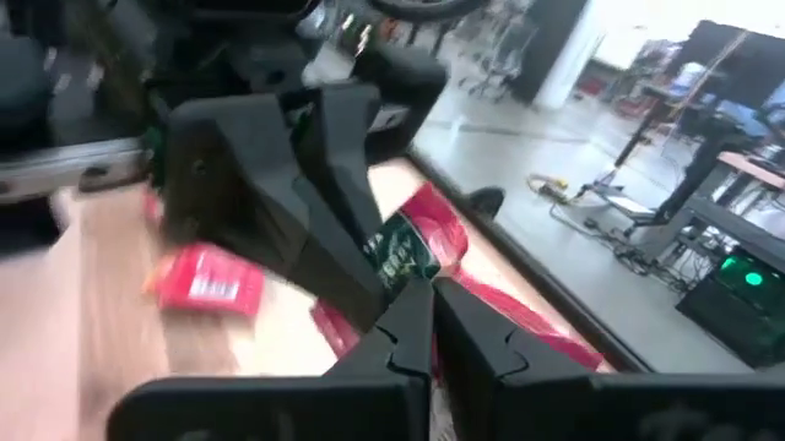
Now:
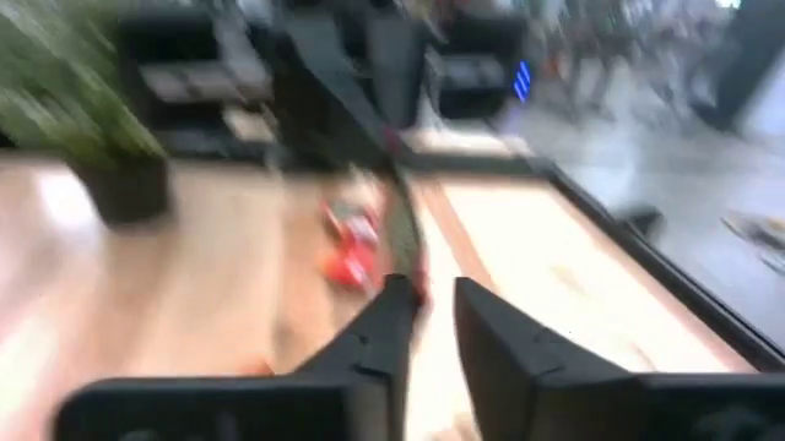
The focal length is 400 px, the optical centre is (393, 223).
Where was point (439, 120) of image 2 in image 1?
hidden
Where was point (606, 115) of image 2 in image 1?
hidden
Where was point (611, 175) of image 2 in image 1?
[441, 137]
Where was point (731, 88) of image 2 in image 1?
[529, 65]
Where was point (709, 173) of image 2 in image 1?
[514, 137]
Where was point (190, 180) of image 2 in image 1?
out of view
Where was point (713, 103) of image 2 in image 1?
[516, 76]
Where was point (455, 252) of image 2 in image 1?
hidden
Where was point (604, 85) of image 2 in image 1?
[433, 50]
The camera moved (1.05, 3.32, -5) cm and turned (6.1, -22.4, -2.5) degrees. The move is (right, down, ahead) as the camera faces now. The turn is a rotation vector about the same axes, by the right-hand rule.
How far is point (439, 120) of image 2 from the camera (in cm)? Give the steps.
Same point in image 1: hidden, so can't triangulate
Depth by eye ≈ 23.1 cm
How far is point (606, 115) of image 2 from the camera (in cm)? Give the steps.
Same point in image 1: hidden, so can't triangulate
Depth by eye ≈ 400.4 cm
